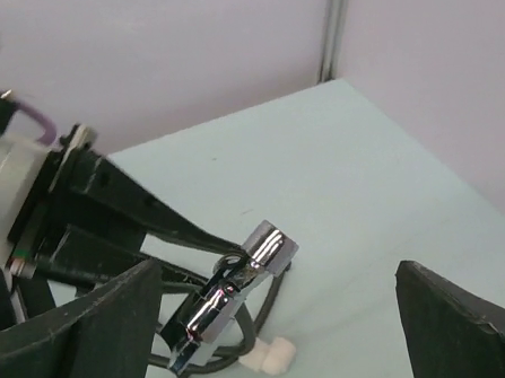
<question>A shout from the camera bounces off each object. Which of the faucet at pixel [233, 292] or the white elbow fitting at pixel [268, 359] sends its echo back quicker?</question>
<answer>the faucet</answer>
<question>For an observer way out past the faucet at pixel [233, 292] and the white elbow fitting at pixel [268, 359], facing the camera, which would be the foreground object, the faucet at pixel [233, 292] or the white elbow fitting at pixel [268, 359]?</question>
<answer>the white elbow fitting</answer>
